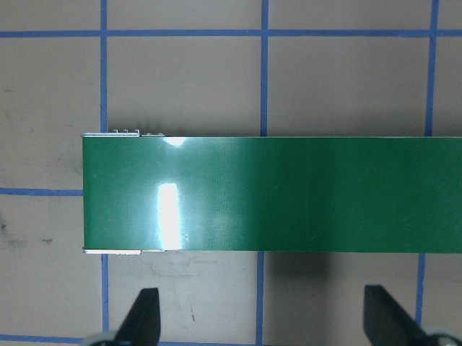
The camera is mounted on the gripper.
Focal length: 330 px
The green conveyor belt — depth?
0.430m

